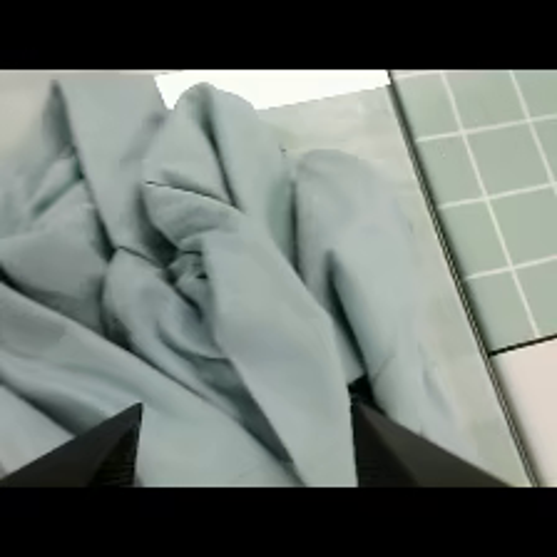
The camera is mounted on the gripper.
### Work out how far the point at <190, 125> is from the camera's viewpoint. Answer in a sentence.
The image puts the point at <190, 125> at a depth of 35.9cm.

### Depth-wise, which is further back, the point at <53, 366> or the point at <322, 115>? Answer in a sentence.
Comparing the point at <53, 366> with the point at <322, 115>, the object at greater depth is the point at <322, 115>.

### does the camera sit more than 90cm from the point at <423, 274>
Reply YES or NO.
NO.

